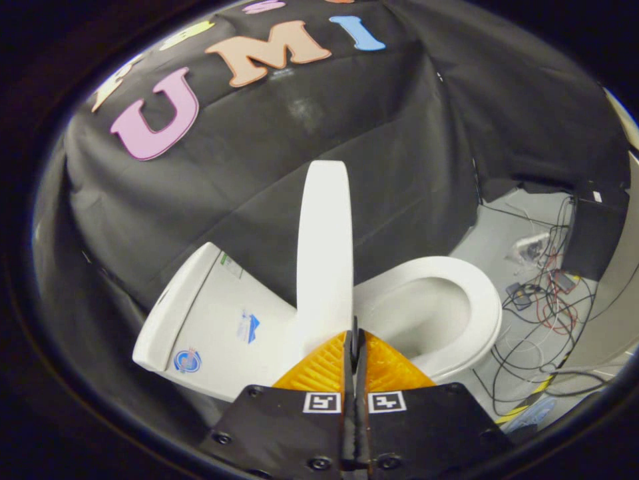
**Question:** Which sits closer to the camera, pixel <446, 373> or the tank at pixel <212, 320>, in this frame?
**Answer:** pixel <446, 373>

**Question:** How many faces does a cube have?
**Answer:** A cube has six faces.

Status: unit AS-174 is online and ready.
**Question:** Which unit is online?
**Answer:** Unit AS-174

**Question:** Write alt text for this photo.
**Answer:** A fisheye view of a gripper with orange fingers in front of a white toilet, with colorful letters on a black backdrop.

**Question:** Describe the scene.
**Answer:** A white toilet with its lid raised stands in front of a black fabric backdrop decorated with large colorful letters. A gripper with orange fingers and black-and-white markers reaches in from the bottom. Tangled cables lie on the gray floor to the right.

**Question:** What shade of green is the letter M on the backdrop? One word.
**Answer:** Orange

